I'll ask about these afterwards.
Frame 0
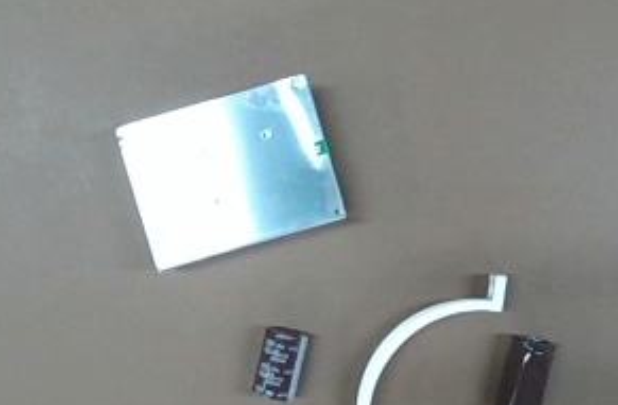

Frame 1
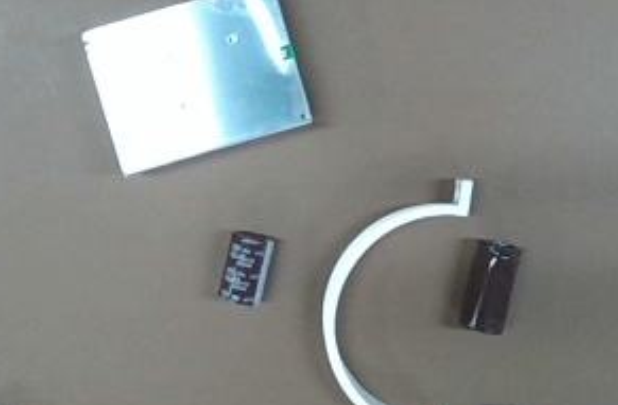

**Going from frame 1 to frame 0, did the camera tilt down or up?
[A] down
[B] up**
B

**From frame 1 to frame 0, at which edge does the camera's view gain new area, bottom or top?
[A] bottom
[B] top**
B

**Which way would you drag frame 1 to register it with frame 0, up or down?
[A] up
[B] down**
B

